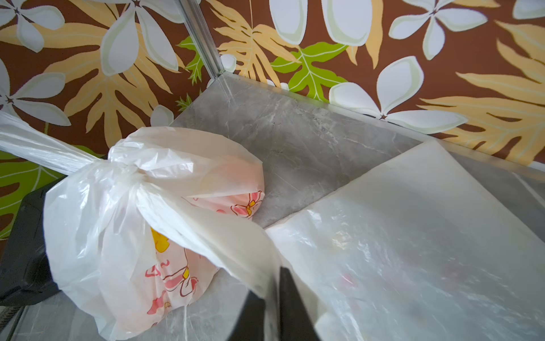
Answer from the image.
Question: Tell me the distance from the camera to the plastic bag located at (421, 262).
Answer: roughly 23.0 cm

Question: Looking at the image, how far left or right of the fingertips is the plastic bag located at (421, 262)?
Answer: right by 17.9 cm

